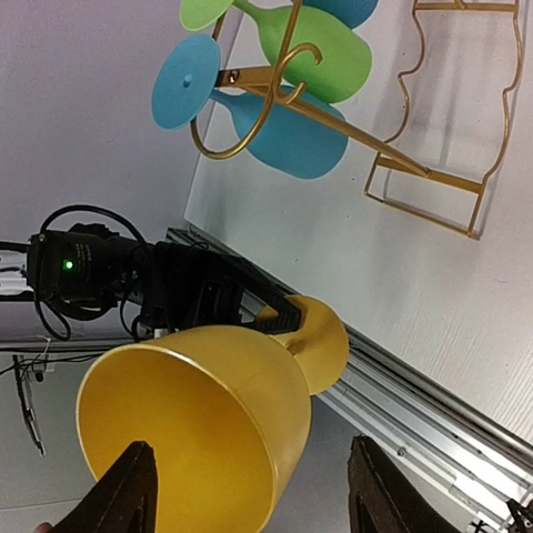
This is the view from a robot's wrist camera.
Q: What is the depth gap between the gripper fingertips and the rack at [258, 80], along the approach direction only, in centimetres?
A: The gripper's remaining advance to be level with the rack at [258, 80] is 16.7 cm.
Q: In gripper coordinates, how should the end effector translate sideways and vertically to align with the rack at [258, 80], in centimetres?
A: In gripper coordinates, pointing the fingers straight at the rack at [258, 80] calls for a shift of 0.5 cm right and 9.4 cm up.
